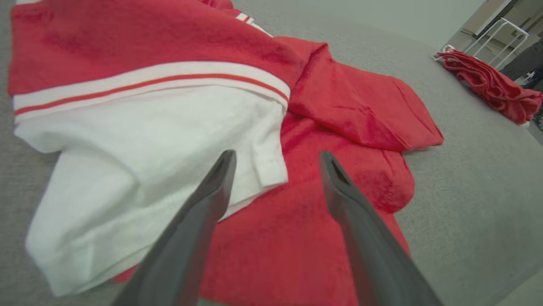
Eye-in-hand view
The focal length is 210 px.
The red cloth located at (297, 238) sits 124 mm from the camera.
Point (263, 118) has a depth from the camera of 130 mm.
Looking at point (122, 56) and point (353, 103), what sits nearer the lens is point (122, 56).
